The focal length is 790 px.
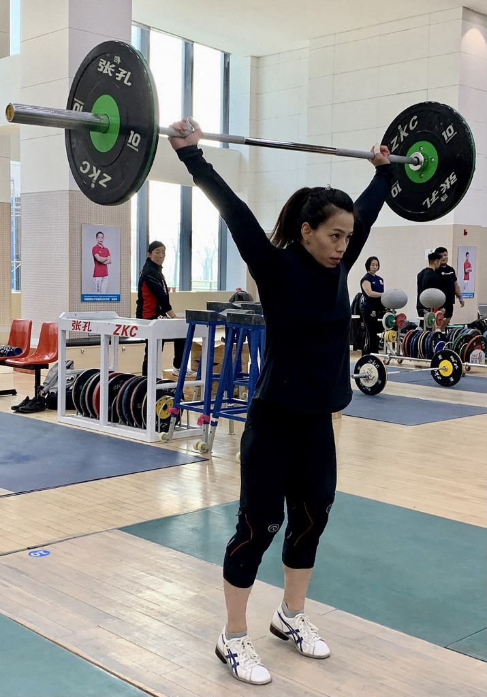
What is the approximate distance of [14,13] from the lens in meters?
10.9

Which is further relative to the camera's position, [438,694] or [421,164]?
[421,164]

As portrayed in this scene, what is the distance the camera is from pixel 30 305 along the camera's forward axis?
8.46 m

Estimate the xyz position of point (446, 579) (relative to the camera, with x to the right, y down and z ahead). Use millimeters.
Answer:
(738, 841, 2877)

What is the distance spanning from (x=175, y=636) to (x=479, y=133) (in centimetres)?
1066

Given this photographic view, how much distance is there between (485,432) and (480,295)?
7.19 m

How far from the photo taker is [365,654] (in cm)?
226

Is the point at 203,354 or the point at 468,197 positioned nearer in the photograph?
the point at 203,354

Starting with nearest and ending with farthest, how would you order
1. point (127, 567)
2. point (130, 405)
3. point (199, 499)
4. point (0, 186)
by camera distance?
point (127, 567) → point (199, 499) → point (130, 405) → point (0, 186)

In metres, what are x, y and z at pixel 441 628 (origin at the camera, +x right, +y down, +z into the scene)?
(0.61, 0.87, 2.46)

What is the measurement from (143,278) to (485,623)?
445 cm

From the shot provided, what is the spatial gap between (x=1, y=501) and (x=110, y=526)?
670 millimetres

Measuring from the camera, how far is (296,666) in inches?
85.7

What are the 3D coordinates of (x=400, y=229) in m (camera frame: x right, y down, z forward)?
(2.35, -1.78, 11.81)

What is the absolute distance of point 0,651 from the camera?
7.31 ft

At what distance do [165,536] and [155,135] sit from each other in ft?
5.47

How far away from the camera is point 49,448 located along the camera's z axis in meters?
4.88

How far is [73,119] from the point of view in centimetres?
261

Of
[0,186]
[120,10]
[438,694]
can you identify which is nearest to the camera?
[438,694]

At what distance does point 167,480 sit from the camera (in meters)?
4.21

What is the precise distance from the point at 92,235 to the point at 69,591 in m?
5.84

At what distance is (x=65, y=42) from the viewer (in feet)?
25.6

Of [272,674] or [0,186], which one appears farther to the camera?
[0,186]
